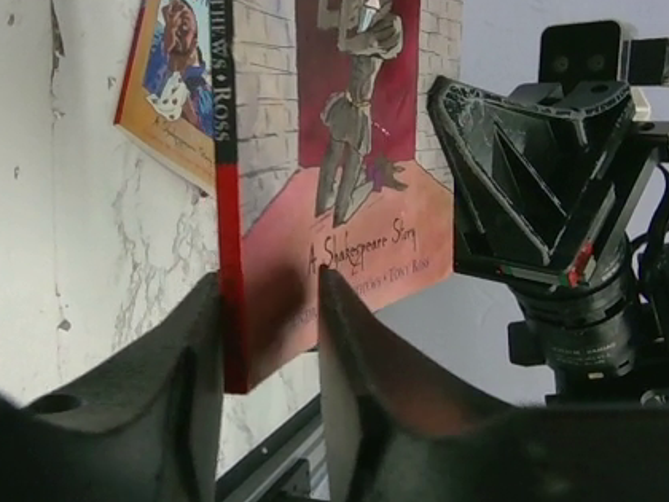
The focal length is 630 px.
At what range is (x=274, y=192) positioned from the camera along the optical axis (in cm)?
13.3

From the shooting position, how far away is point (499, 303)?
0.85 m

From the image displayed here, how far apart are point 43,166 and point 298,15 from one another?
236mm

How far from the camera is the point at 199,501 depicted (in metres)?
0.10

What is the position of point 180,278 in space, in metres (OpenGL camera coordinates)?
(-0.115, -0.020, -0.461)

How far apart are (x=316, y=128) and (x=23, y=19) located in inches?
9.44

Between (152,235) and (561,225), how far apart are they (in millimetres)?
274

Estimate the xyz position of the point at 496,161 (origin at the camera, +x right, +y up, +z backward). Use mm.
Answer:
(60, 33, -237)

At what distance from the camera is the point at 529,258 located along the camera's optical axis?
24.6 cm

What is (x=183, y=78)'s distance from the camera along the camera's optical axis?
447 mm

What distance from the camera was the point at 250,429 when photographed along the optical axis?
1.917 feet

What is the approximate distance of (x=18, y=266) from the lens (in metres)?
0.30

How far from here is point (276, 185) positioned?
133mm

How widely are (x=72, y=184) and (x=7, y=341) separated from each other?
3.76 inches

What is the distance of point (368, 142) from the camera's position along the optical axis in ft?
0.57

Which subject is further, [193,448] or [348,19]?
[348,19]

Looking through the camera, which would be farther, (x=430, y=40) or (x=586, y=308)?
(x=586, y=308)

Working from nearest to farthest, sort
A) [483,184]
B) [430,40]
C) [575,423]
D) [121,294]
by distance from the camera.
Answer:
1. [575,423]
2. [430,40]
3. [483,184]
4. [121,294]

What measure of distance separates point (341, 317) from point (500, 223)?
14.3cm

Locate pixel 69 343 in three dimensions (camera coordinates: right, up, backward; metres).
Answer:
(-0.149, -0.052, -0.342)

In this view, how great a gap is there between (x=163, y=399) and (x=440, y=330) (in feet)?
2.69

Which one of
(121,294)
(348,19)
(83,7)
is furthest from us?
(121,294)

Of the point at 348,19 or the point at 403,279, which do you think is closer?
the point at 348,19
